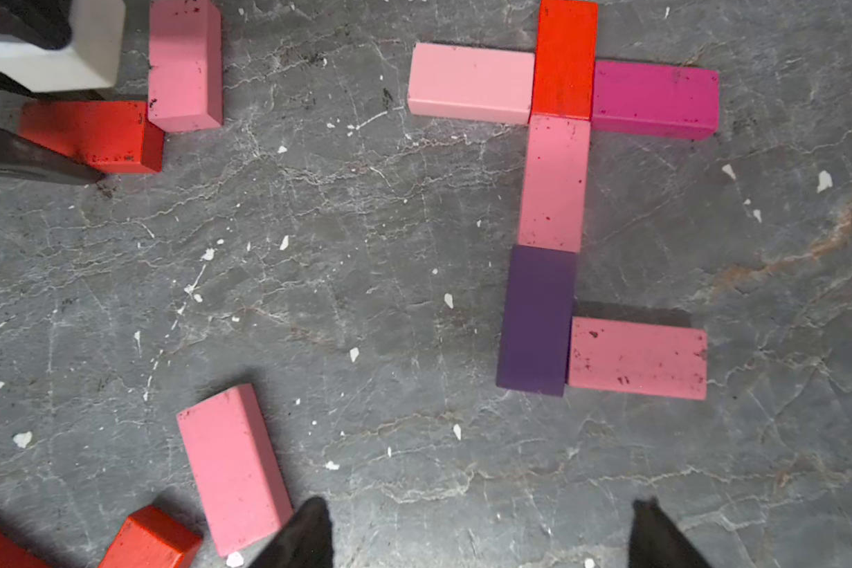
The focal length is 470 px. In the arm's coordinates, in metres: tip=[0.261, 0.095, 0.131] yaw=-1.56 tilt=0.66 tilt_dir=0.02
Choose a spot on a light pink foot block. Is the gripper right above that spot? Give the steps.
Light pink foot block: pixel (222, 426)
Spot straight below the gripper: (489, 428)
Gap right in the image ≈ -0.115 m
Gap up in the image ≈ 0.002 m
Image right, in the arm's axes = (cos(yaw), sin(yaw)) = (cos(-1.56), sin(-1.56)) = (0.011, -1.000)
Image up, in the arm's axes = (-sin(yaw), cos(yaw)) = (1.000, 0.011)
Move = gap right × image right + gap up × image up = -0.115 × (0.011, -1.000) + 0.002 × (1.000, 0.011) = (0.001, 0.115) m
Goal = tip + move = (0.261, 0.095) + (0.001, 0.115) = (0.262, 0.210) m
Length of the move = √(0.001² + 0.115²) = 0.115 m
Lined up (within 0.02 m)? 0.115 ≥ 0.02, so no
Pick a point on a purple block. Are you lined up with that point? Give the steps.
Purple block: pixel (540, 277)
Spot straight below the gripper: (489, 428)
Gap right in the image ≈ 0.023 m
Gap up in the image ≈ 0.064 m
Image right, in the arm's axes = (cos(yaw), sin(yaw)) = (cos(-1.56), sin(-1.56)) = (0.011, -1.000)
Image up, in the arm's axes = (-sin(yaw), cos(yaw)) = (1.000, 0.011)
Move = gap right × image right + gap up × image up = 0.023 × (0.011, -1.000) + 0.064 × (1.000, 0.011) = (0.064, -0.022) m
Goal = tip + move = (0.261, 0.095) + (0.064, -0.022) = (0.325, 0.073) m
Length of the move = √(0.064² + (-0.022)²) = 0.068 m
Lined up (within 0.02 m)? 0.068 ≥ 0.02, so no
